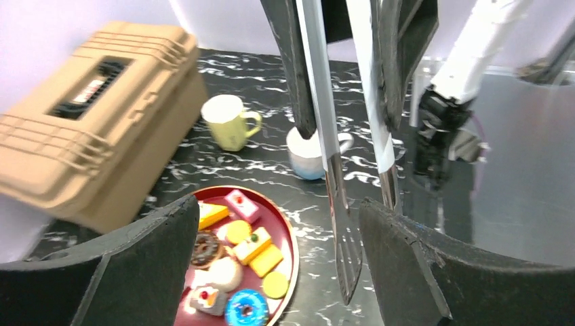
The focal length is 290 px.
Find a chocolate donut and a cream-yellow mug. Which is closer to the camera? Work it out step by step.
Chocolate donut: at (208, 248), depth ≈ 52.6 cm
Cream-yellow mug: at (226, 115), depth ≈ 60.0 cm
Comparison: 52.6 < 60.0
Closer: chocolate donut
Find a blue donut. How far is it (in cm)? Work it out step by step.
Position in the image: (246, 308)
Edges: (226, 307), (268, 307)
Size in the image = 268 - 226 = 42 px
Real size ≈ 6.7 cm
Depth = focal length · real size / size in the image = 290 · 6.7 / 42 = 46.3 cm
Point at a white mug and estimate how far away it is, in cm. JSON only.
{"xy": [304, 149], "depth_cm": 55.7}
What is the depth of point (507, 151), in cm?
60.8
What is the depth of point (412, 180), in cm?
59.4
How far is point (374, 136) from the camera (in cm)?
13.2
